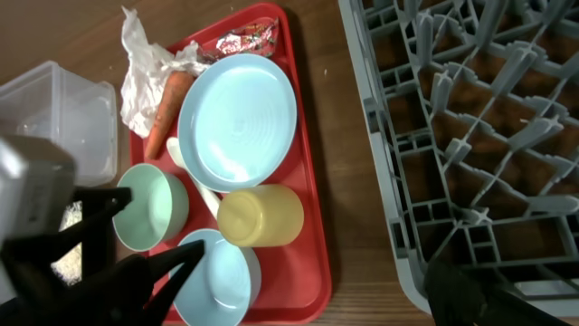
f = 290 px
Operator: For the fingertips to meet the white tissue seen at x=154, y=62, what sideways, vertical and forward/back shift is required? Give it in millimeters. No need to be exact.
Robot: Left 195 mm / up 27 mm / forward 372 mm.
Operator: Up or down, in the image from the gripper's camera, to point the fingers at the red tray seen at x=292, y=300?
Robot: Down.
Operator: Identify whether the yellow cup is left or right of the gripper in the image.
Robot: Left.
